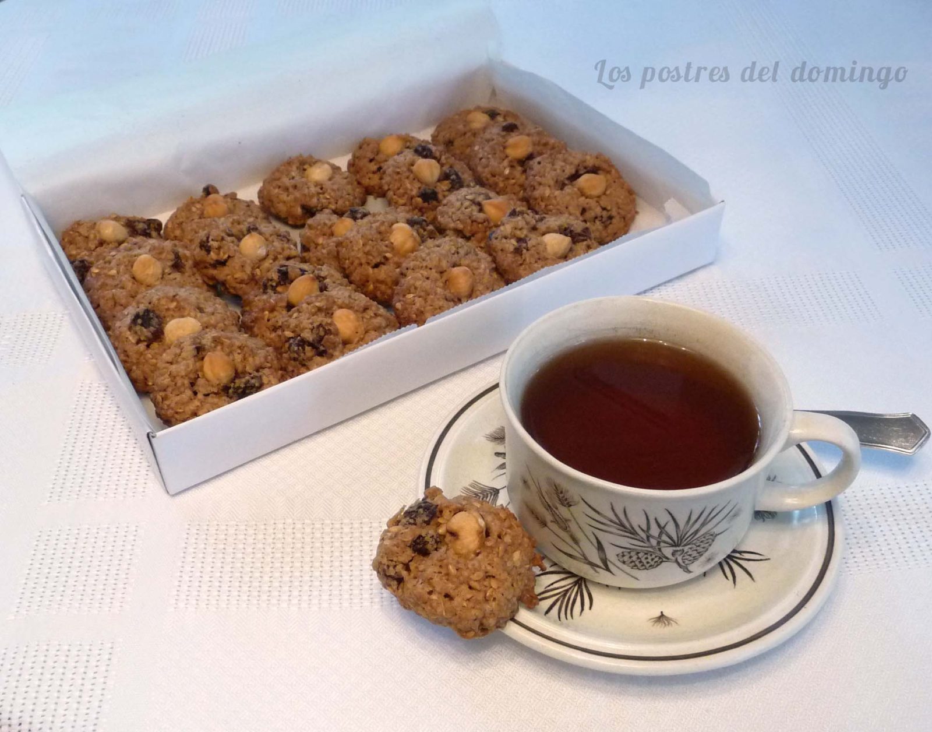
Edge to edge, how wide is the white teacup @ (652, 515)?
Answer: Approximately 95 mm.
Roughly how far is the cookie @ (458, 562) from the cup handle @ (822, 484) in the actual scene?
Answer: Approximately 128 mm.
The cup handle @ (822, 484): how wide?
Answer: Approximately 25 mm.
I'd like to know the width of the cookie @ (458, 562).
Answer: Approximately 55 mm.
What would the patterned saucer @ (657, 615) measure tip to tip?
Answer: Approximately 140 mm.
